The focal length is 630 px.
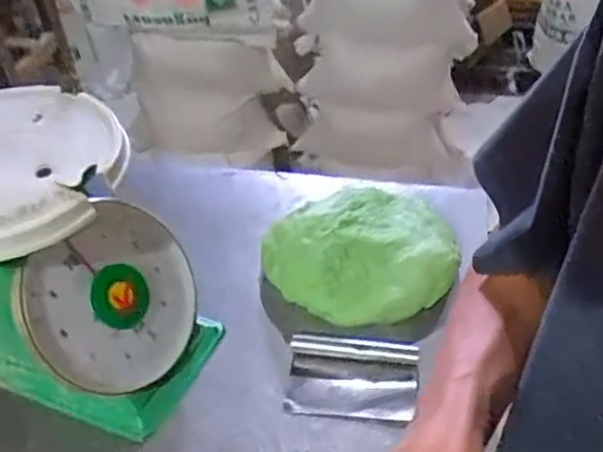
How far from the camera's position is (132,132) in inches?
70.28

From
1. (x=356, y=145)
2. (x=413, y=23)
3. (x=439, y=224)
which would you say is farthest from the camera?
(x=356, y=145)

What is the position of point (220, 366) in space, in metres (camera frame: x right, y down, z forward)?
(-0.093, 0.163, 0.720)

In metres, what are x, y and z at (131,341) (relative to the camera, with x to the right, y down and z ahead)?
(-0.180, 0.125, 0.676)

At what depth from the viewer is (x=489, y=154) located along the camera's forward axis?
15.97 inches

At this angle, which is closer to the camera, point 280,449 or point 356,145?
point 280,449

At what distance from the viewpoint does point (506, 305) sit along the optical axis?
1.212ft

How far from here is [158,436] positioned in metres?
0.66

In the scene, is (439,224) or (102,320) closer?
(102,320)

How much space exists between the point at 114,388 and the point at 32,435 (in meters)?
0.11

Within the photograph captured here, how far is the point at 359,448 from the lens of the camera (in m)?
0.63

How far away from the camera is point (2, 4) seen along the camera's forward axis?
186.5cm

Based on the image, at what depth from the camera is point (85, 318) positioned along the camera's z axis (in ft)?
2.12

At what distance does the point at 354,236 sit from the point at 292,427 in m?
0.25

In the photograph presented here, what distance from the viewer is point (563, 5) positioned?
226.7 cm

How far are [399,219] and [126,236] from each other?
34.3 cm

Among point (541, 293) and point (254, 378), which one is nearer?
point (541, 293)

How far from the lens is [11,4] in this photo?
74.57 inches

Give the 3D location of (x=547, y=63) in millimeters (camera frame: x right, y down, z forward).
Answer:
(1060, -695, 2682)

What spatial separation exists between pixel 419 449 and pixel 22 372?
1.896 ft

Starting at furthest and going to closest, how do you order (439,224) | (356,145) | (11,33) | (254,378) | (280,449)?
(11,33) → (356,145) → (439,224) → (254,378) → (280,449)

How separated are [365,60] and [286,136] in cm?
38.9

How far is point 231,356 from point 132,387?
0.385ft
